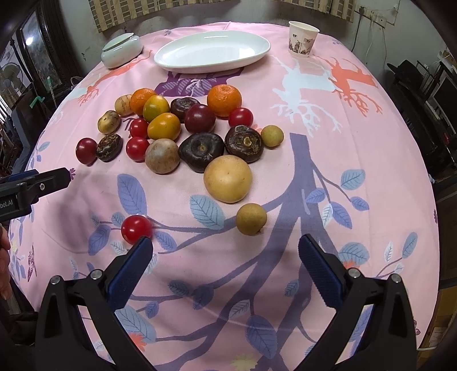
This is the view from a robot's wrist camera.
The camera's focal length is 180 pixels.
[request] Which side should I shove the lone red tomato at (136, 229) from, right or left, so it slides out of the frame across the more distant side edge?
Options: right | left
[reply] left
[request] After rotating the image 360 degrees, is the lone red tomato at (136, 229) on the right or left of the small tan fruit at (251, 219)?
Options: right | left
[reply] left
